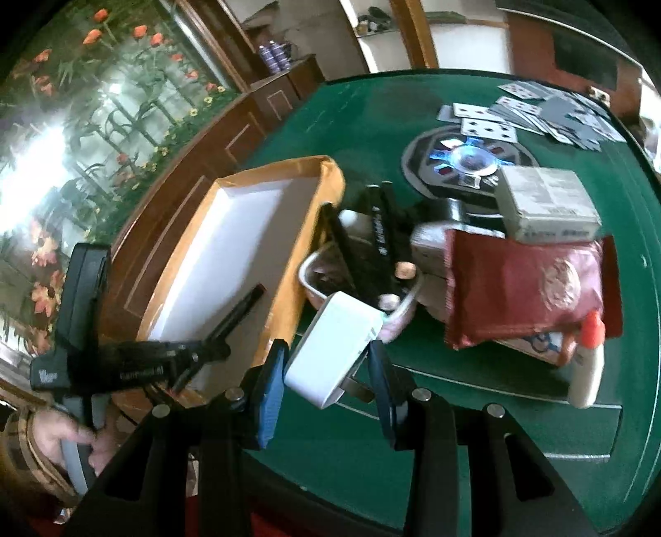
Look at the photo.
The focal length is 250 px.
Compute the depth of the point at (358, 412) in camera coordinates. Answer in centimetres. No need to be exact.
approximately 18 centimetres
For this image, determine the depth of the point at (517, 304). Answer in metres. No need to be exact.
approximately 0.13 metres
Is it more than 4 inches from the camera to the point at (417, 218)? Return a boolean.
true
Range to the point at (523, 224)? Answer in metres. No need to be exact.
approximately 0.16 metres
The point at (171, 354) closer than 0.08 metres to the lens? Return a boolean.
false
